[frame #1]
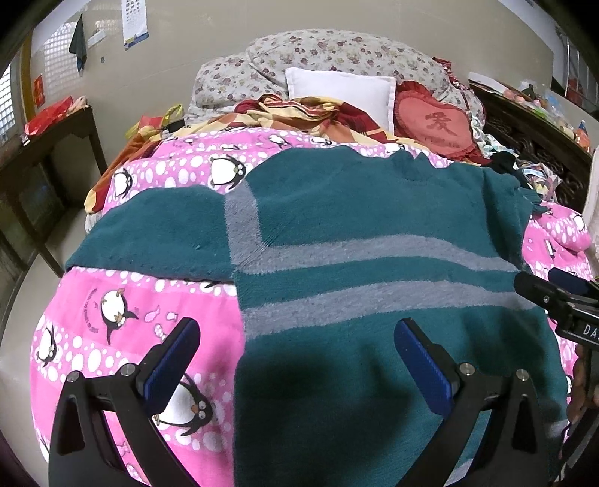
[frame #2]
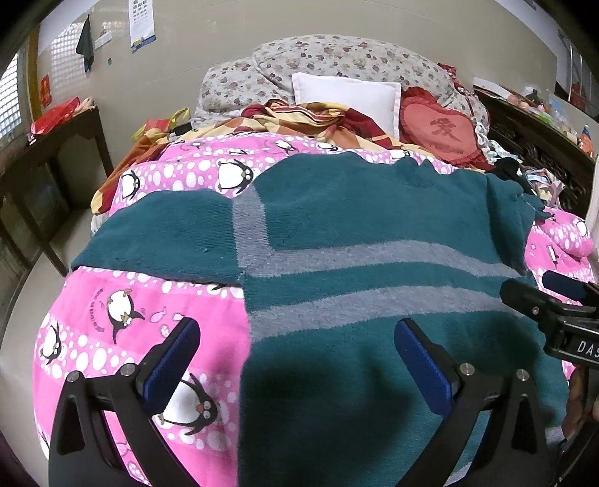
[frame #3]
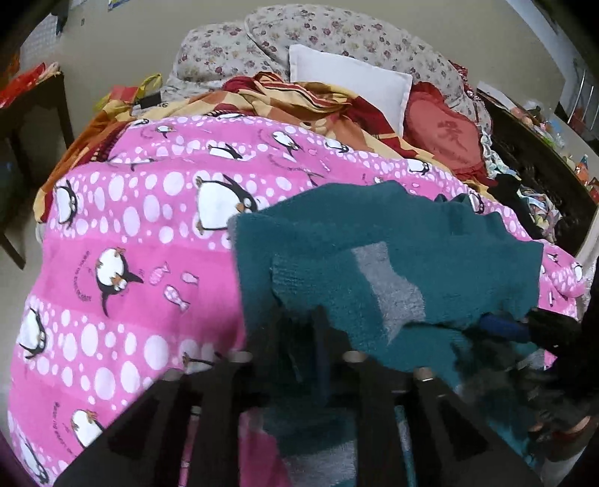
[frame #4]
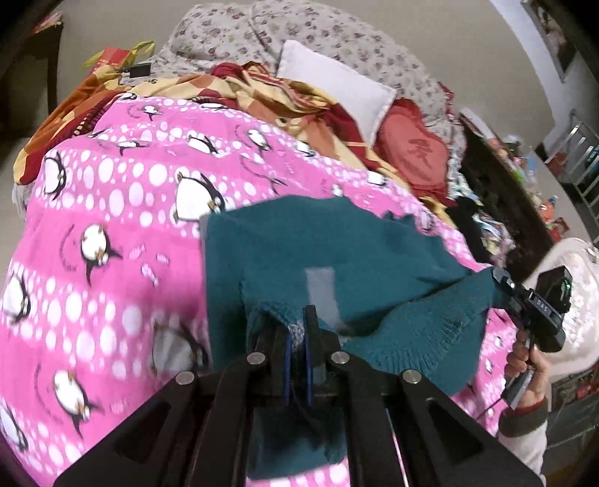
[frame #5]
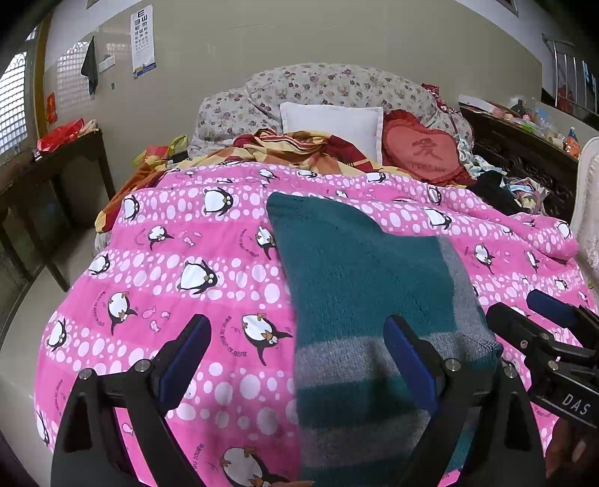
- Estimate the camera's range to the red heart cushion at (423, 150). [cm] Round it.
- approximately 73 cm
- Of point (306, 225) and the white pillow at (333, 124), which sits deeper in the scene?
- the white pillow at (333, 124)
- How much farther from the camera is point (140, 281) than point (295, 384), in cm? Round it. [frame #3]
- approximately 3 cm
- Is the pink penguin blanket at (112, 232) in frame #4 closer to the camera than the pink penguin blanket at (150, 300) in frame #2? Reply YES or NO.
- YES
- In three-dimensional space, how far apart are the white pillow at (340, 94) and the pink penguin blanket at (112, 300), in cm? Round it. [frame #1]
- approximately 81 cm
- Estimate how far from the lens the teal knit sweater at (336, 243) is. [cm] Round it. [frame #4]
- approximately 23 cm
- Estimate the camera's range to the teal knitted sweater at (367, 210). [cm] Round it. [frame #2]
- approximately 25 cm
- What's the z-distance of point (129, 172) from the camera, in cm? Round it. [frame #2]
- approximately 29 cm
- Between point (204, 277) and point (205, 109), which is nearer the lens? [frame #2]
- point (204, 277)
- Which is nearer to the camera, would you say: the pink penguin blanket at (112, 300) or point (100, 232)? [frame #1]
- the pink penguin blanket at (112, 300)
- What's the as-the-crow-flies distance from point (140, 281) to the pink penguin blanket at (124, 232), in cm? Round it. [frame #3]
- approximately 5 cm
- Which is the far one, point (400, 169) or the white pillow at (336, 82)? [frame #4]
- point (400, 169)
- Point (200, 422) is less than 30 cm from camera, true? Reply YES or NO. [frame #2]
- YES
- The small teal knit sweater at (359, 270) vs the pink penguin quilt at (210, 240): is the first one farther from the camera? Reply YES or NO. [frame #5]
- NO
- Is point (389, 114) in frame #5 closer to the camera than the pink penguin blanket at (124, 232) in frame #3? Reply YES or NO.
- NO
